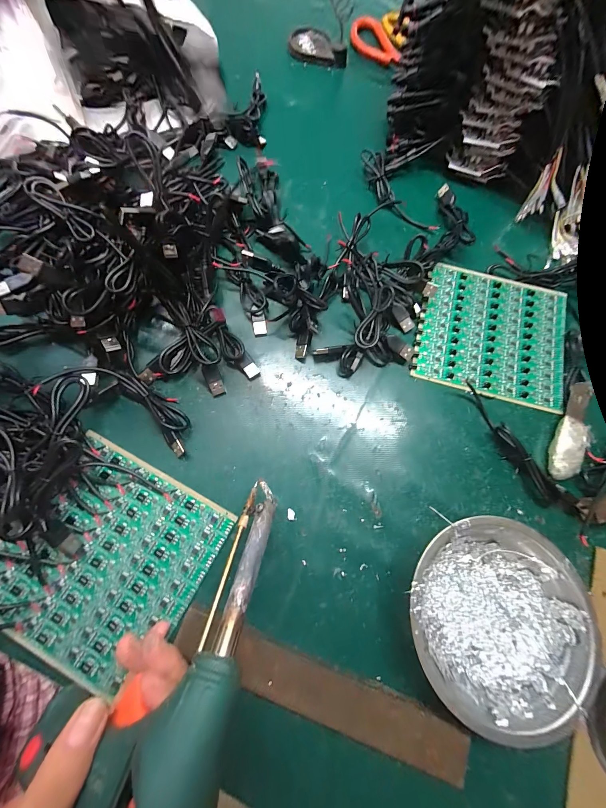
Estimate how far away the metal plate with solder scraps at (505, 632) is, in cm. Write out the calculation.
Edge pixels: (504, 517), (504, 746)
Real size ≈ 16.8 cm
Apparent size = 746 − 517 = 229 px
Focal length ≈ 290 px
Distance = focal length × real size ÷ apparent size = 290 × 16.8 ÷ 229 = 21.3 cm
